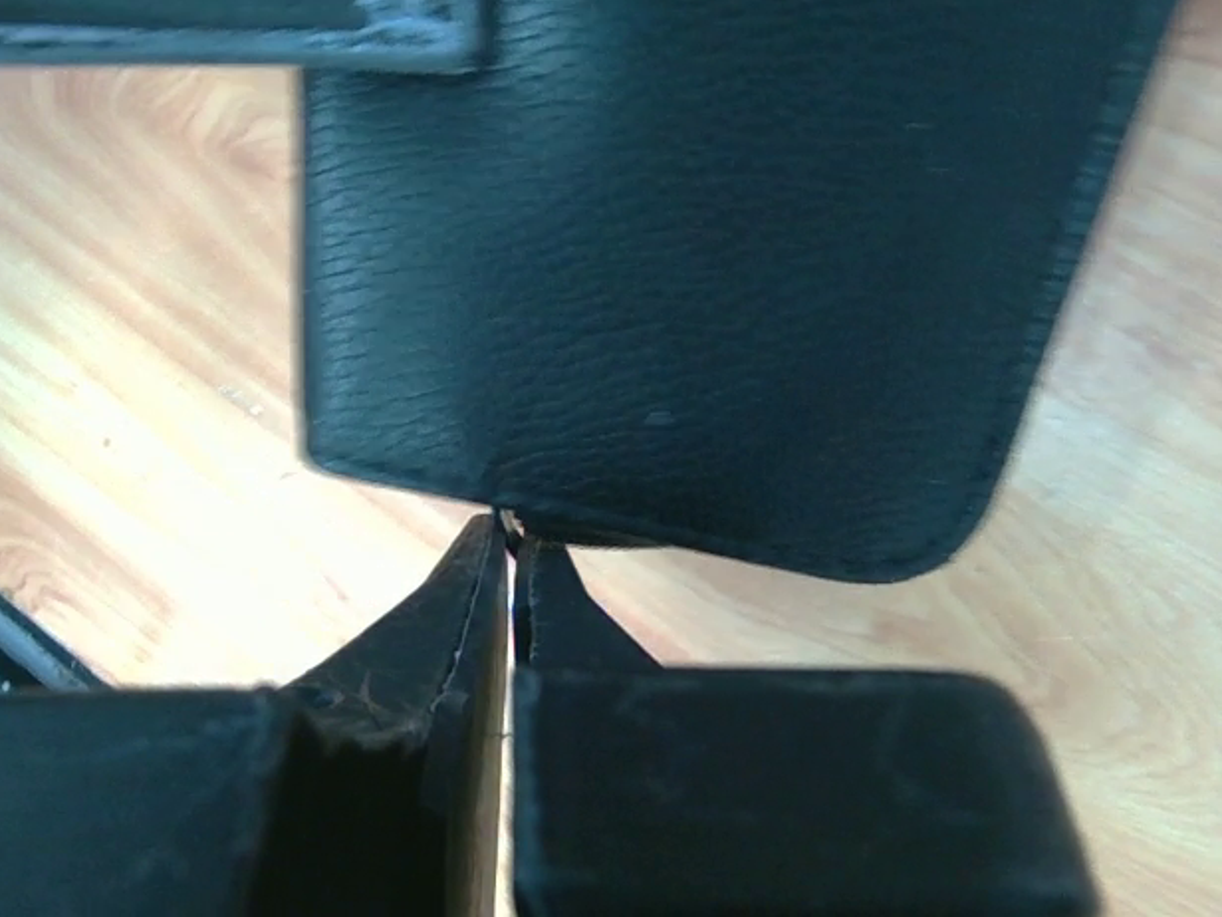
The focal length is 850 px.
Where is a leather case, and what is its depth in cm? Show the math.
Pixel: (697, 241)
Edges: (306, 272), (1072, 272)
Size in pixels = 1072 − 306 = 766 px
True size ≈ 10.2 cm
Depth = focal length × true size ÷ size in pixels = 850 × 10.2 ÷ 766 = 11.3 cm
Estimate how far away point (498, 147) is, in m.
0.112
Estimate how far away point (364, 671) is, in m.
0.082
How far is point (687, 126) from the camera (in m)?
0.108
